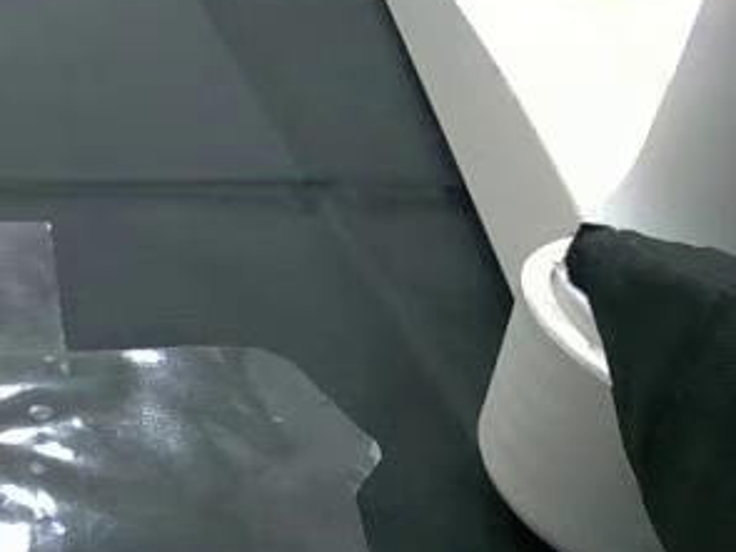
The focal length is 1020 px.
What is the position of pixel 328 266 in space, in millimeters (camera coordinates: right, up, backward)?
(-10, 2, -250)

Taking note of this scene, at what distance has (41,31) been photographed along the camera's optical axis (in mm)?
342

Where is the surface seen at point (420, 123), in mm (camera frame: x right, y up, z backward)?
(17, 49, -335)

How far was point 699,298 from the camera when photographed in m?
0.089

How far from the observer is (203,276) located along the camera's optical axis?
234mm

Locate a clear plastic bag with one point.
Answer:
(121, 455)

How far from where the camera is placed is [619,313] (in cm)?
10.3

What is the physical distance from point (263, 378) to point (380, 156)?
0.117 meters

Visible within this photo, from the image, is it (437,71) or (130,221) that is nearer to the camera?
(130,221)

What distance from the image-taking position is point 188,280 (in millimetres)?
232

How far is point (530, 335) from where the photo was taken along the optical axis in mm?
165

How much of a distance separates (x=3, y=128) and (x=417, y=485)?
15.8 centimetres

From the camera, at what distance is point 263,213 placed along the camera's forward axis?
0.265m

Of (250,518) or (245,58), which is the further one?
(245,58)

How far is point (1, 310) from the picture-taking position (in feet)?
0.682

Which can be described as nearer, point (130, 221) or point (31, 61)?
point (130, 221)

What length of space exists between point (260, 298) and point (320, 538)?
0.069 meters

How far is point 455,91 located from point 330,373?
0.126m
